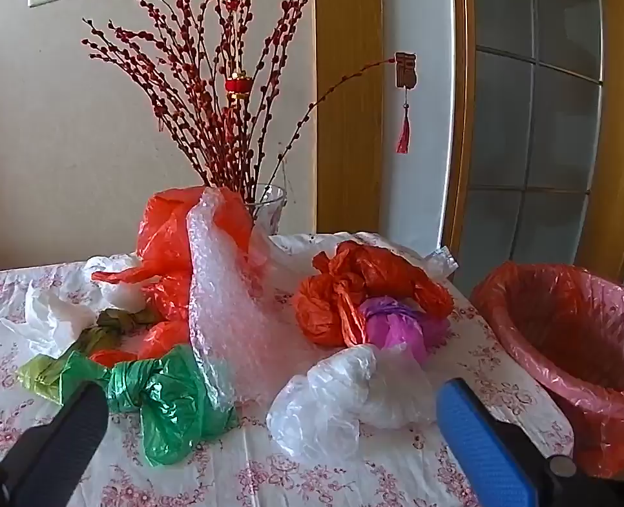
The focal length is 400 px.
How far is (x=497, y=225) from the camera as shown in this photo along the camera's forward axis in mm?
1484

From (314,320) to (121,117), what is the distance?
0.740 metres

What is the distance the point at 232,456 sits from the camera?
0.235 metres

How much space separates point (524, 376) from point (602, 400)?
0.081 m

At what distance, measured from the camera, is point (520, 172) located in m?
1.408

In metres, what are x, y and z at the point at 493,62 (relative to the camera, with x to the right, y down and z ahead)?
(0.669, -0.690, 1.212)

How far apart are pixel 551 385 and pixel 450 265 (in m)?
0.172

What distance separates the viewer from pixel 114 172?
0.857m

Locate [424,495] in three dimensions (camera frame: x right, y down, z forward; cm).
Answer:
(7.6, 15.2, 21.2)

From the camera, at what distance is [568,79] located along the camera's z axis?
127.0 centimetres

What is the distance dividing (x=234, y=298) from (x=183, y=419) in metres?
0.109

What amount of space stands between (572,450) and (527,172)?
56.46 inches

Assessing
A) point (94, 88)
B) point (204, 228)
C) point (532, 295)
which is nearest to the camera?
point (204, 228)

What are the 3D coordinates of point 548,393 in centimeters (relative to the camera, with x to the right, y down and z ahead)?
(21.5, 12.1, 29.5)

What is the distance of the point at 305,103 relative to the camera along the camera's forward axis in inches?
34.58

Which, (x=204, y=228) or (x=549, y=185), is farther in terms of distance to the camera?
(x=549, y=185)

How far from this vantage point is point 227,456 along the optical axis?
0.234m

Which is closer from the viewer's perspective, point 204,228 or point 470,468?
point 470,468

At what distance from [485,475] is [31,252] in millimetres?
1140

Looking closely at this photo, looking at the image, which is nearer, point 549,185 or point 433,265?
point 433,265

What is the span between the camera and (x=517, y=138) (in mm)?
1348

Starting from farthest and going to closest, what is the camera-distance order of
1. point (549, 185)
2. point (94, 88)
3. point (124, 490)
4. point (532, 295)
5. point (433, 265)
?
point (549, 185) > point (94, 88) > point (532, 295) > point (433, 265) > point (124, 490)

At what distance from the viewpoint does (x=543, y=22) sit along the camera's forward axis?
1159 mm
